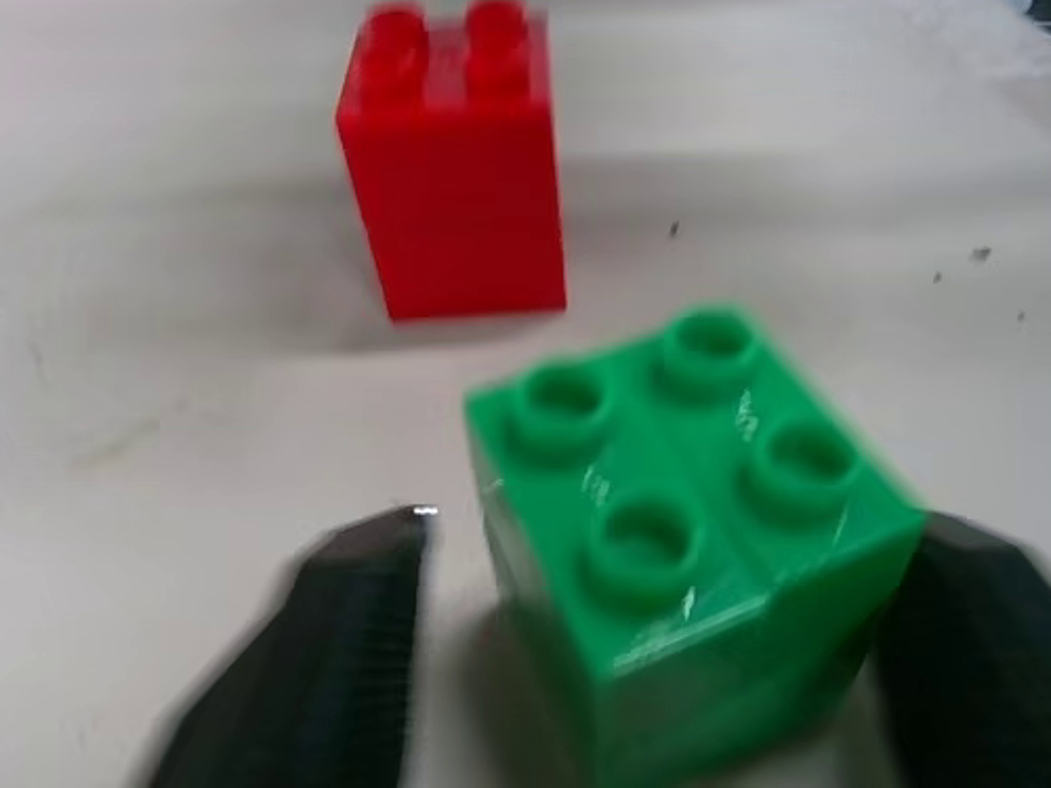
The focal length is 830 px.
How long is the red cube at (455, 160) from one end to the other? (Unit: inches)
About 1.8 inches.
